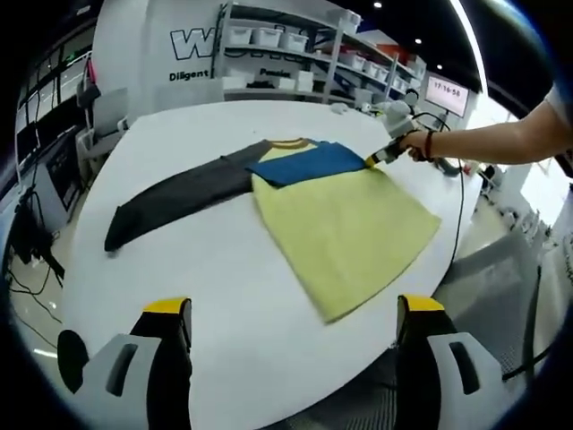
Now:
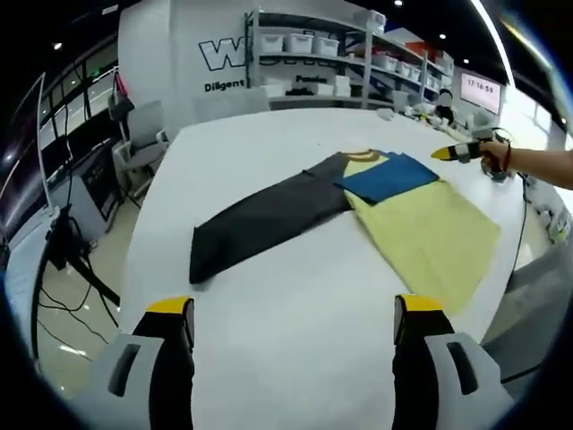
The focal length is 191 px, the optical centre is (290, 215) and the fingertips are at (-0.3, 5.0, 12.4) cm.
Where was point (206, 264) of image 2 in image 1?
[118, 236]
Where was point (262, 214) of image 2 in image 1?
[172, 194]
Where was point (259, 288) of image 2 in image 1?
[153, 256]
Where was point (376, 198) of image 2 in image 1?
[283, 182]
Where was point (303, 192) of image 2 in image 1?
[210, 174]
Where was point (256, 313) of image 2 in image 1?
[147, 277]
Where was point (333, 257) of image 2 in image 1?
[220, 232]
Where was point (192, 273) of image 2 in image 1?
[107, 243]
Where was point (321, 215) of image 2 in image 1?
[219, 195]
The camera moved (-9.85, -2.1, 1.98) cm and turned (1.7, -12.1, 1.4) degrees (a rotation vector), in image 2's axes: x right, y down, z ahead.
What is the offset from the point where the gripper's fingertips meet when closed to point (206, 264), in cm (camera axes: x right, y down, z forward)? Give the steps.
Match in image 1: (118, 236)
Lens distortion: too large to triangulate
Depth ~ 22.3 cm
Right of the camera ~ -10.9 cm
Down from the camera ~ 6.4 cm
Offset = (right, down, depth) - fingertips = (-10.9, 6.4, 22.3) - (-0.3, 5.0, 12.4) = (-10.6, 1.4, 9.9) cm
Is that point where the fingertips would close? no
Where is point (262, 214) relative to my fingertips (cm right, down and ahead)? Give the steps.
Match in image 1: (172, 194)
Lens distortion: too large to triangulate
Depth ~ 29.6 cm
Right of the camera = (x - centre x) * depth / focal length = (262 - 290) * 29.6 / 191 = -4.3 cm
Down from the camera = (y - centre y) * depth / focal length = (214 - 215) * 29.6 / 191 = -0.2 cm
Offset = (right, down, depth) - fingertips = (-4.3, -0.2, 29.6) - (-0.3, 5.0, 12.4) = (-4.0, -5.2, 17.2) cm
Is that point where the fingertips would close? no
